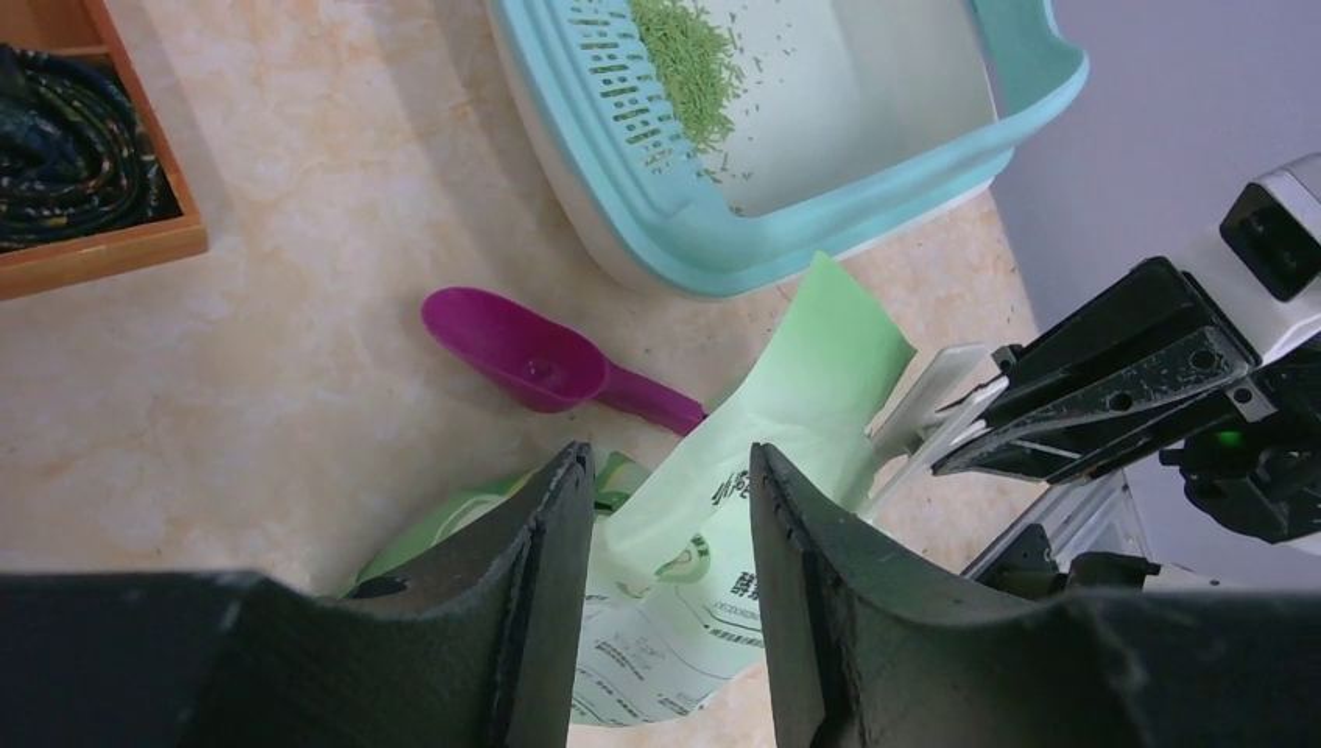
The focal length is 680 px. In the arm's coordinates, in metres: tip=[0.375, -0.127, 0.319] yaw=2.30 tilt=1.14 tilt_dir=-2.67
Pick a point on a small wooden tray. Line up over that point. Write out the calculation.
Small wooden tray: pixel (89, 261)
Where the gripper would land: (427, 494)
Offset right in the image: about -0.169 m
Offset up in the image: about 0.102 m
Image right, in the arm's axes = (cos(yaw), sin(yaw)) = (cos(2.30), sin(2.30)) = (-0.666, 0.746)
Image up, in the arm's axes = (-sin(yaw), cos(yaw)) = (-0.746, -0.666)
Move = offset right * image right + offset up * image up = -0.169 * (-0.666, 0.746) + 0.102 * (-0.746, -0.666) = (0.036, -0.194) m
Target = tip + move = (0.375, -0.127) + (0.036, -0.194) = (0.411, -0.321) m
Distance to move = sqrt(0.036^2 + (-0.194)^2) = 0.197 m
Lined up before moving (within 0.02 m)? 0.197 >= 0.02, so no
